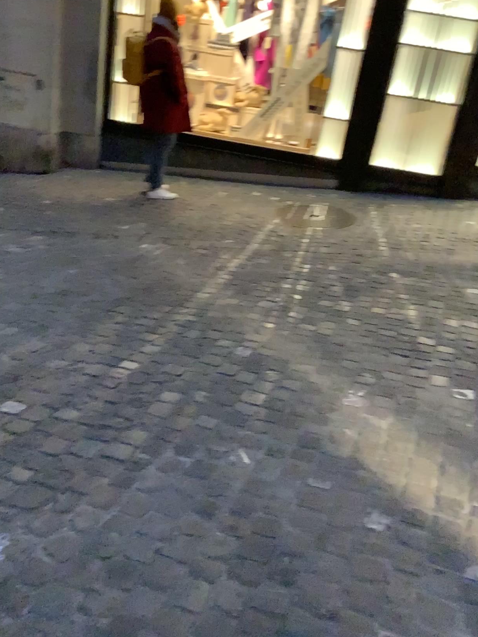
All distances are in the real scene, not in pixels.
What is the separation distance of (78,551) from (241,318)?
1.85 meters

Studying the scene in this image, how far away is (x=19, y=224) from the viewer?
16.1ft

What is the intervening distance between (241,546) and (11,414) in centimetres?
109

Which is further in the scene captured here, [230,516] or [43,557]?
[230,516]

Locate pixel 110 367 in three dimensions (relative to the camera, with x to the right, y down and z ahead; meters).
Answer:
(-0.58, 0.22, 2.81)

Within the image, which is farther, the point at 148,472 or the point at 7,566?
the point at 148,472

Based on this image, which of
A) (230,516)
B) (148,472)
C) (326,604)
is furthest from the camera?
(148,472)

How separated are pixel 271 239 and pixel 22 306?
2.22 m

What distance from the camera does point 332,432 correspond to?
241 centimetres

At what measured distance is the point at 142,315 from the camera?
3.38 meters

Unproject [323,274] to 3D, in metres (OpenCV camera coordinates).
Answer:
(0.58, -0.30, 4.22)

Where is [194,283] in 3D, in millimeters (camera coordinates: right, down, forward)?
(-278, -225, 3905)

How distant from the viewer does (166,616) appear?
1.58m

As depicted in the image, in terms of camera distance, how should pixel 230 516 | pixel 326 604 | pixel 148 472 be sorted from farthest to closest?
pixel 148 472 → pixel 230 516 → pixel 326 604

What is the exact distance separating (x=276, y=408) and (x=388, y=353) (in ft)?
2.71

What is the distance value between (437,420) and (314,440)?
0.56m

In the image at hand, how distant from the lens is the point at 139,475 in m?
2.09

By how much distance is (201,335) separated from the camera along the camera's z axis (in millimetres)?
3183

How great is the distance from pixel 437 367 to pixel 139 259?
2.16m

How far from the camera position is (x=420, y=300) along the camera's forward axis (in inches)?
152

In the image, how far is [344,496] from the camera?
205 centimetres

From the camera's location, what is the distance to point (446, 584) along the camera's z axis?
1738 millimetres

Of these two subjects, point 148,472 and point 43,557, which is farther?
point 148,472
